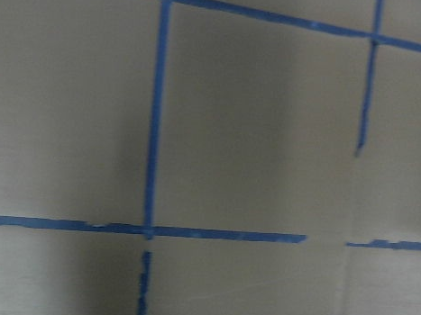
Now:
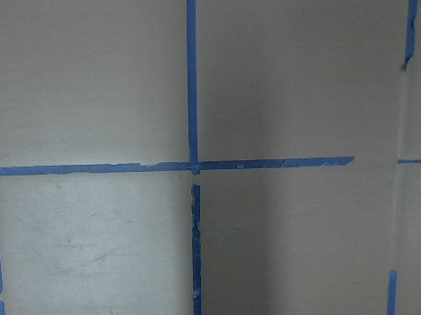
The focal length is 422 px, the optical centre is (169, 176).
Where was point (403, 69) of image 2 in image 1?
[355, 156]
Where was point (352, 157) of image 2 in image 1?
[305, 236]
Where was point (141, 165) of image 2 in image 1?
[88, 224]
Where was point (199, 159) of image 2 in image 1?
[154, 224]
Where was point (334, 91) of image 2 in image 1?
[296, 168]
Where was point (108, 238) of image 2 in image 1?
[37, 306]
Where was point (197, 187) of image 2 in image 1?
[148, 254]
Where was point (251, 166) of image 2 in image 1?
[208, 235]
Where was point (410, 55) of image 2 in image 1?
[362, 143]
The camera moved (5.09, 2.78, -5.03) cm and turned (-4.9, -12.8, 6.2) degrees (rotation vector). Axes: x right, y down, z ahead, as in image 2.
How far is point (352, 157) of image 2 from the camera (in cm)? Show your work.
In image 1: (305, 236)
Lens distortion: small
With the camera's turn undone = (305, 236) rotated by (4.9, 12.8, -6.2) degrees = (422, 182)
Disparity in x = 422 - 352 = 70 px
Pixels from centre = 422 - 169 = 253 px
Depth = (focal length · move right - pixels from centre · move ahead) / disparity = (422 · 5.09 - 253 · (-5.03)) / 70 = (2147.98 - (-1272.59)) / 70 = 3420.57 / 70 = 48.9 cm
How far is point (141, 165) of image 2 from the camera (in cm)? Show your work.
In image 1: (88, 224)
Lens distortion: small
With the camera's turn undone = (88, 224) rotated by (4.9, 12.8, -6.2) degrees = (187, 190)
Disparity in x = 187 - 141 = 46 px
Pixels from centre = 187 - 169 = 18 px
Depth = (focal length · move right - pixels from centre · move ahead) / disparity = (422 · 5.09 - 18 · (-5.03)) / 46 = (2147.98 - (-90.54)) / 46 = 2238.52 / 46 = 48.7 cm
